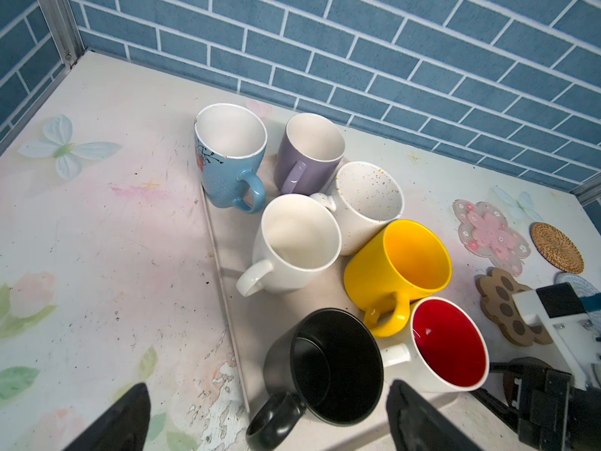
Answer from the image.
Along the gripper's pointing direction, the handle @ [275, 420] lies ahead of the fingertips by 5.3 centimetres.
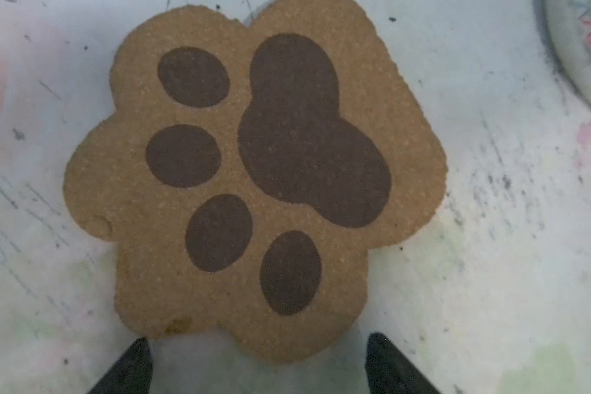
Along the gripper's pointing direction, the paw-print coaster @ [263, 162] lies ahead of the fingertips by 3.0 centimetres.
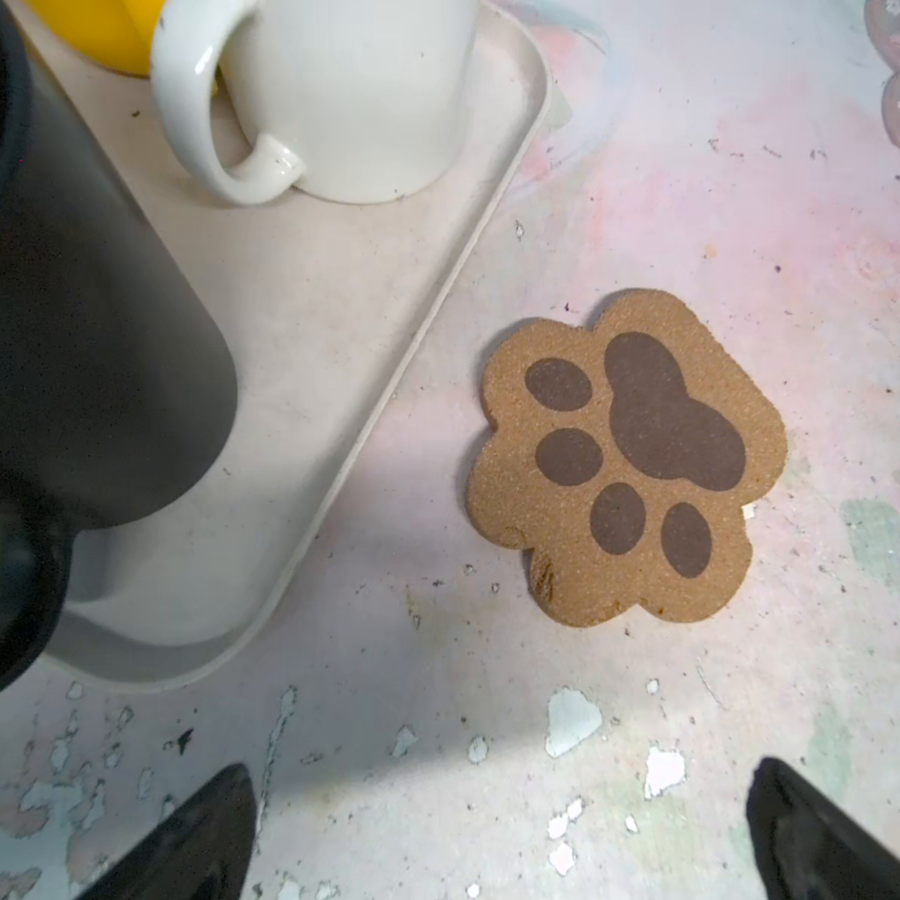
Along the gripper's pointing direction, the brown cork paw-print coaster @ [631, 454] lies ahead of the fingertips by 11.1 centimetres.
